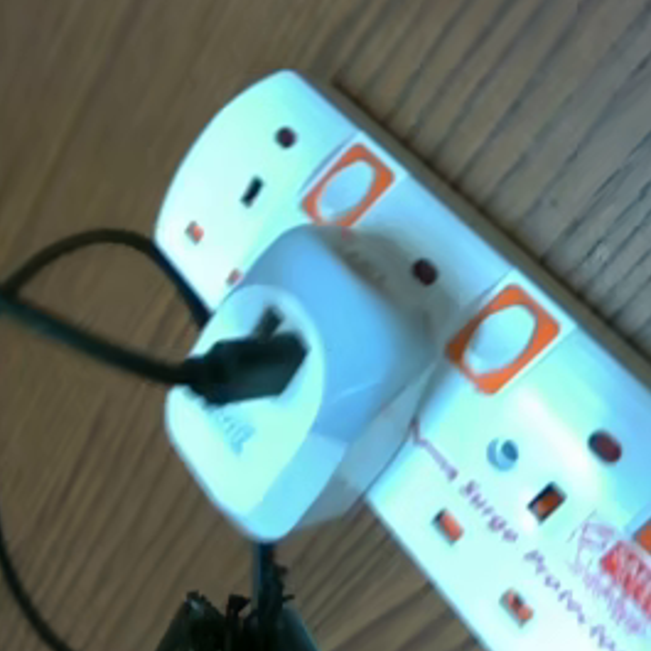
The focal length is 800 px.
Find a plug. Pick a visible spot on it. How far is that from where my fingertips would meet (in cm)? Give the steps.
Where the fingertips would meet: at (254, 643), depth ≈ 9.5 cm
Plug: at (288, 453), depth ≈ 16.9 cm
Ahead = object depth - fingertip depth = 16.9 - 9.5 = 7.4 cm
Right of the fingertips ≈ 0.7 cm
Down from the fingertips ≈ -1.3 cm
Straight-line distance = √(ahead² + right² + down²) = √(7.4² + 0.7² + (-1.3)²) = 7.5 cm
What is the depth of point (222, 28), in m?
0.259
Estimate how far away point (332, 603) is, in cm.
24.2
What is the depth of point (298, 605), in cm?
25.1
